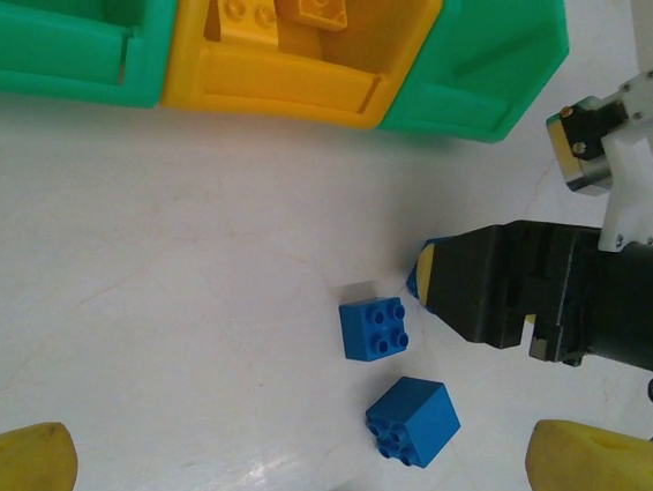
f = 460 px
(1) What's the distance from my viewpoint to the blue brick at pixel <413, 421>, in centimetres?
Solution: 25.0 centimetres
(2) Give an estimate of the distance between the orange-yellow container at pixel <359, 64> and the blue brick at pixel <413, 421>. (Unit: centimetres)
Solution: 19.5 centimetres
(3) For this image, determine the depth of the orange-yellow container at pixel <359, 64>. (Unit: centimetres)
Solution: 24.0 centimetres
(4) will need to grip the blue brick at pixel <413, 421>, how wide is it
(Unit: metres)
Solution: 0.054 metres
